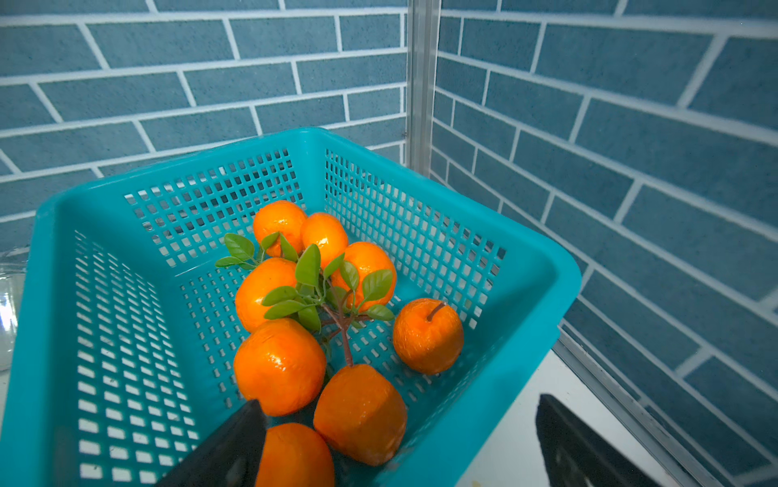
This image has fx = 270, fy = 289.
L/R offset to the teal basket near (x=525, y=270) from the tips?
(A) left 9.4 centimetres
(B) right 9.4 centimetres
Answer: (B) right 9.4 centimetres
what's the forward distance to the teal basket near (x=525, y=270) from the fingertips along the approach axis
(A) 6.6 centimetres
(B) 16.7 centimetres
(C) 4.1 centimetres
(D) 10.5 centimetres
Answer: (D) 10.5 centimetres
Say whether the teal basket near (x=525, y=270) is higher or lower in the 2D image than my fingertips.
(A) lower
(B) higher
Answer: (B) higher
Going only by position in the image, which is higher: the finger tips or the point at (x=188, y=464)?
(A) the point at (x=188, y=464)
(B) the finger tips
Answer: (B) the finger tips
